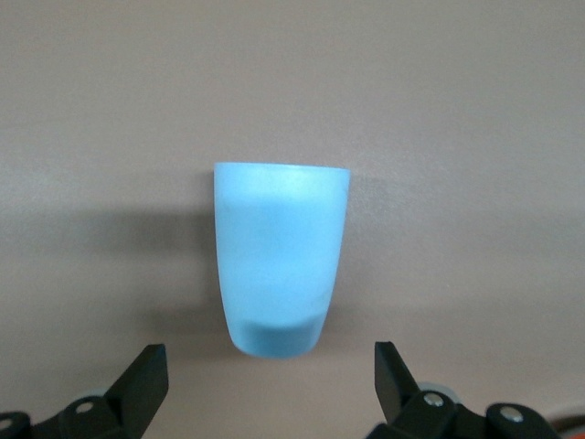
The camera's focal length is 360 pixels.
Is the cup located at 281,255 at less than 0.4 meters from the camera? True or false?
true
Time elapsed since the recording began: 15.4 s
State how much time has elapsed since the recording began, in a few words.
15.4 s
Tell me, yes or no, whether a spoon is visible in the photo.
No, there isn't one.
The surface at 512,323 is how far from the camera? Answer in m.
0.254 meters
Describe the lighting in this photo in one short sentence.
The lighting is soft and rather dim, with blurry shadows on the surface.
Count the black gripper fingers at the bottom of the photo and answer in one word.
Two
